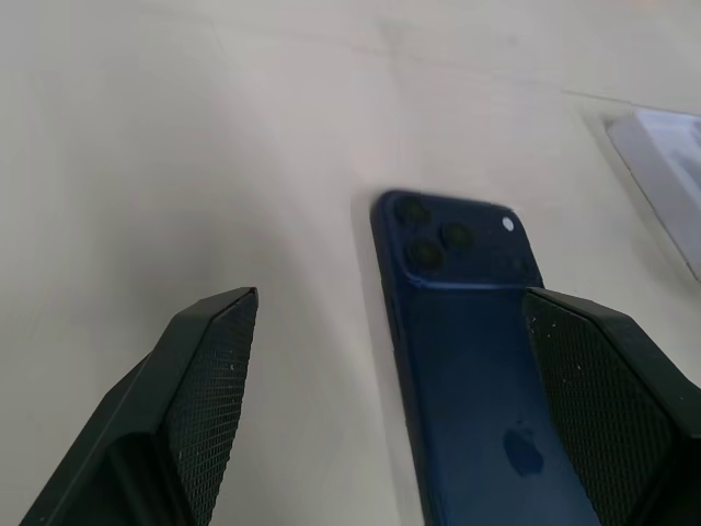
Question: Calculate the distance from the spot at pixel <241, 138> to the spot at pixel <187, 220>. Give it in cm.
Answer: 4.4 centimetres

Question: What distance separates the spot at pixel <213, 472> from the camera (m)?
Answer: 0.072 metres

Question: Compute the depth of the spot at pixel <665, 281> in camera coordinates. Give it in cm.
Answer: 24.2 centimetres

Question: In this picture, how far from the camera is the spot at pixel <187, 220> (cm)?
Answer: 14.4 centimetres

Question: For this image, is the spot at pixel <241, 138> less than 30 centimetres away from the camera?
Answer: Yep

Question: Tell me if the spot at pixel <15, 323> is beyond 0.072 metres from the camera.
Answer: Yep

